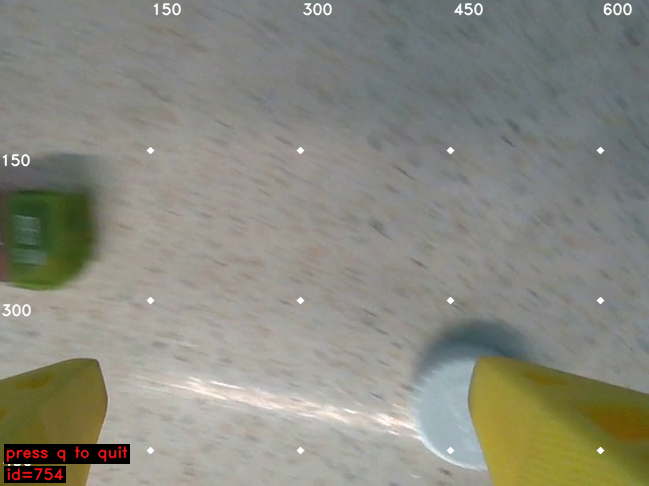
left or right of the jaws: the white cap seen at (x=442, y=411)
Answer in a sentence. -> Relative to the gripper, the white cap seen at (x=442, y=411) is on the right.
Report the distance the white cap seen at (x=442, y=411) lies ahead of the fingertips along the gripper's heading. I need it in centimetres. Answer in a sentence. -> The approach depth from the fingertips to the white cap seen at (x=442, y=411) is about 4.5 centimeters.
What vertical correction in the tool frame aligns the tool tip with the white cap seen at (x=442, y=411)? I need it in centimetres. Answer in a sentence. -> To line the gripper up with the white cap seen at (x=442, y=411) in its own frame, it must move 6.3 centimeters down.
